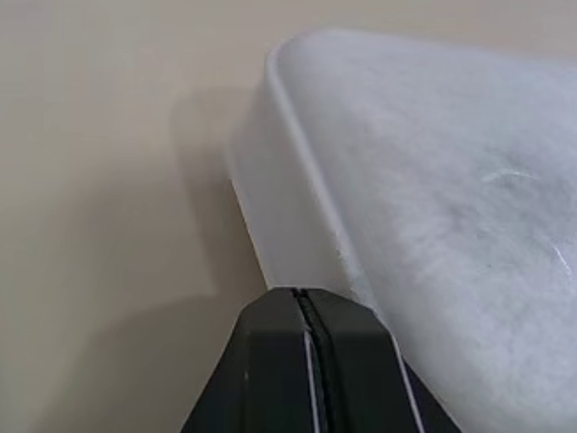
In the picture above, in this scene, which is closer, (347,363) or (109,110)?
(347,363)

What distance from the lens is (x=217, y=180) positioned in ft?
0.447

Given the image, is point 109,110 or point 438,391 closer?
point 438,391

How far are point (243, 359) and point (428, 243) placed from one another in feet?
0.120

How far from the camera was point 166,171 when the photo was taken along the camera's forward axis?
0.133 meters

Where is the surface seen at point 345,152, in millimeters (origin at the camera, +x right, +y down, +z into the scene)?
(8, -10, 106)

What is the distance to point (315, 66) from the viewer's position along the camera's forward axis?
0.118 meters

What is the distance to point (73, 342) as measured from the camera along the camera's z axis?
0.102 m

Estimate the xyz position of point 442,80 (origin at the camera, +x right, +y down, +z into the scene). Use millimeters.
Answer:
(27, -24, 128)

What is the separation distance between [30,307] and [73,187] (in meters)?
0.027

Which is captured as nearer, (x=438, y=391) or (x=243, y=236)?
(x=438, y=391)

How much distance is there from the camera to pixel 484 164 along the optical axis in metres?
0.115

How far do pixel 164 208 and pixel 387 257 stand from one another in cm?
4.9

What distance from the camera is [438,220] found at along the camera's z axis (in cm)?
10.1

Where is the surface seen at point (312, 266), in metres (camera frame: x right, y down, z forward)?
(0.003, 0.007, 0.102)

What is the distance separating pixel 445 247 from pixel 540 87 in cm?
5.8

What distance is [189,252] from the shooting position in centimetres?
12.3

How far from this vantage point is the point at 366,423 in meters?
0.064

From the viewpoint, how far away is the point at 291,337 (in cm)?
7.5

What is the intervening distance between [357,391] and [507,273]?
0.040 m
